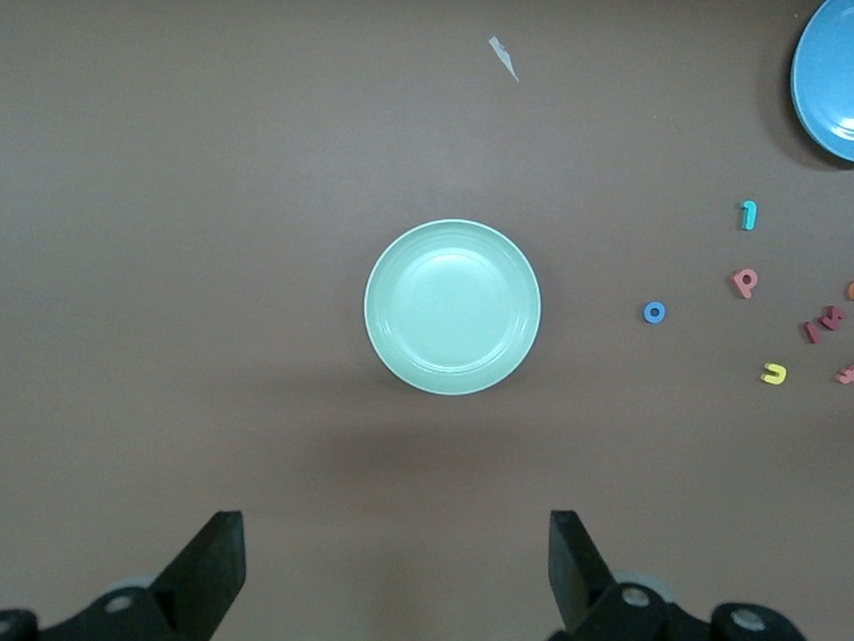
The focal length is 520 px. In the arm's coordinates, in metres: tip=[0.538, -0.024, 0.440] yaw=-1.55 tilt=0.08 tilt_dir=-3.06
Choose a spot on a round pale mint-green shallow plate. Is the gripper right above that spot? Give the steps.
Round pale mint-green shallow plate: at (451, 293)
Spot straight below the gripper: (420, 316)
Offset right in the picture ≈ 0.037 m
Offset up in the picture ≈ 0.026 m
Picture right, in the arm's axes = (cos(yaw), sin(yaw)) = (cos(-1.55), sin(-1.55)) = (0.021, -1.000)
Picture up, in the arm's axes = (-sin(yaw), cos(yaw)) = (1.000, 0.021)
Move = offset right * picture right + offset up * picture up = 0.037 * (0.021, -1.000) + 0.026 * (1.000, 0.021) = (0.027, -0.036) m
New position = tip + move = (0.538, -0.024) + (0.027, -0.036) = (0.565, -0.060) m
Length of the move = sqrt(0.027^2 + (-0.036)^2) = 0.045 m
Lined up (within 0.02 m)? 0.045 >= 0.02, so no
